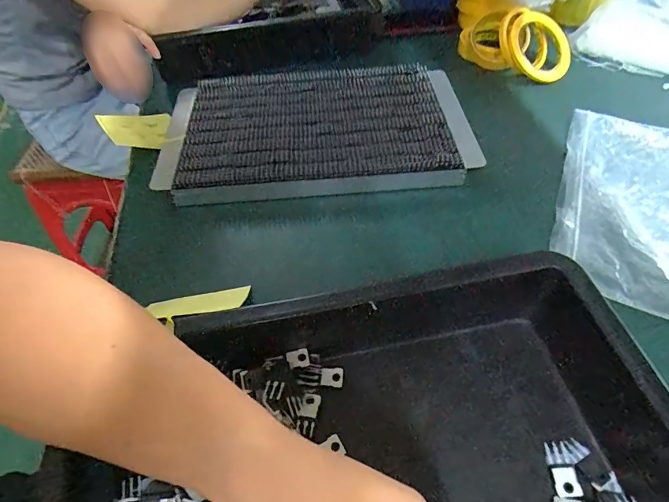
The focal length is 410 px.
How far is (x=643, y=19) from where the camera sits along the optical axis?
71.1 centimetres

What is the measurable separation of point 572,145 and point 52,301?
561 mm

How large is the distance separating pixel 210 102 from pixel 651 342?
22.09 inches

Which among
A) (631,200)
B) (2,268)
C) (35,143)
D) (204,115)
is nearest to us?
(2,268)

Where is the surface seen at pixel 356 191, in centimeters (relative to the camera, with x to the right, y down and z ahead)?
(2.5, -6.8, 46.6)

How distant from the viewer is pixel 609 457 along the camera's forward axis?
283 millimetres

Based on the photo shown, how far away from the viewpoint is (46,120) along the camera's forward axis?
80.3 centimetres

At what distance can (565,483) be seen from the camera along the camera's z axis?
0.901ft

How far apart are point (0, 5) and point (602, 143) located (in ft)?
2.99

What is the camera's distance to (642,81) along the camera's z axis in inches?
24.58

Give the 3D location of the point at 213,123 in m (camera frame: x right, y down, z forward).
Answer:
(-0.153, -0.161, 0.514)

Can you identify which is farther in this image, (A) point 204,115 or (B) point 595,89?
(B) point 595,89

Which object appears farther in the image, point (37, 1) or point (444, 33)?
point (444, 33)

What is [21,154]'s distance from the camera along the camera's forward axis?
2.920ft

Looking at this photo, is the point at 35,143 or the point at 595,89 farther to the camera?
the point at 35,143

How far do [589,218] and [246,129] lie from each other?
40.3 cm

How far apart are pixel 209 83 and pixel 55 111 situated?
1.412 ft

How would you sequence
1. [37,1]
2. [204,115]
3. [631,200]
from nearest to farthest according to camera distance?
[631,200] → [204,115] → [37,1]

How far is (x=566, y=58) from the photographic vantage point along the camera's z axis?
63.6 centimetres

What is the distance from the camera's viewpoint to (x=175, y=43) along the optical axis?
2.125 ft

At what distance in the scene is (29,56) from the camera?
732mm

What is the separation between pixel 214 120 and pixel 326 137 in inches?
5.72

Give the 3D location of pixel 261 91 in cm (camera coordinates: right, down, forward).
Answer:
(-10.4, -22.6, 57.6)
